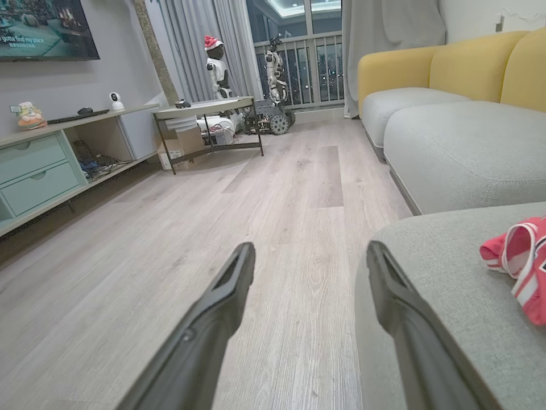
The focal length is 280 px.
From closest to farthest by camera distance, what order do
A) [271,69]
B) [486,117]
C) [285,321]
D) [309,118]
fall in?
[285,321] < [486,117] < [271,69] < [309,118]

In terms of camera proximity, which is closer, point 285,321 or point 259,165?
point 285,321

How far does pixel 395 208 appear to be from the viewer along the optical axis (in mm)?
1192

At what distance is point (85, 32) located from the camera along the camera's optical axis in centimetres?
212.9

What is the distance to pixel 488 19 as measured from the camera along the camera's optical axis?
6.044ft

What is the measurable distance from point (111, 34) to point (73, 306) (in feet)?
7.596

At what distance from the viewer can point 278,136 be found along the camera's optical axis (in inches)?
116.78

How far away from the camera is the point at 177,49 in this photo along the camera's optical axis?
3.187 meters

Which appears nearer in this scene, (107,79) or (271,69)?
(107,79)

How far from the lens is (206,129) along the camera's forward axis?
2.659 m

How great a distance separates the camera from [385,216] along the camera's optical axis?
115.2 centimetres

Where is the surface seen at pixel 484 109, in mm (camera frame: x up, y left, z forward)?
(398, -872, 1064)

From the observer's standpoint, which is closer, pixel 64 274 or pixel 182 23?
pixel 64 274

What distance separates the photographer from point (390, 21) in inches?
110.89

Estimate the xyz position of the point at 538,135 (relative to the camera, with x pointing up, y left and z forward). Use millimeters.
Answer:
(188, -715, 672)

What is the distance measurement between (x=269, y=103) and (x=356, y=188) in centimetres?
204.5

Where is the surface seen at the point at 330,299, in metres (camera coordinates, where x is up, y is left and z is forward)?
(-0.271, -0.167, 0.798)

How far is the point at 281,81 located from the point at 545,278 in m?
3.207

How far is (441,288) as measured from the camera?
0.975 feet

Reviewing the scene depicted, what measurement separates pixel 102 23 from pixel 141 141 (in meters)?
1.061

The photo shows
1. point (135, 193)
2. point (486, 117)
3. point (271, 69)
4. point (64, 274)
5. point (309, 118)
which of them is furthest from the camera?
point (309, 118)

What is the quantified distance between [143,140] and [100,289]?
54.76 inches

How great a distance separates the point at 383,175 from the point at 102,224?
5.168 feet
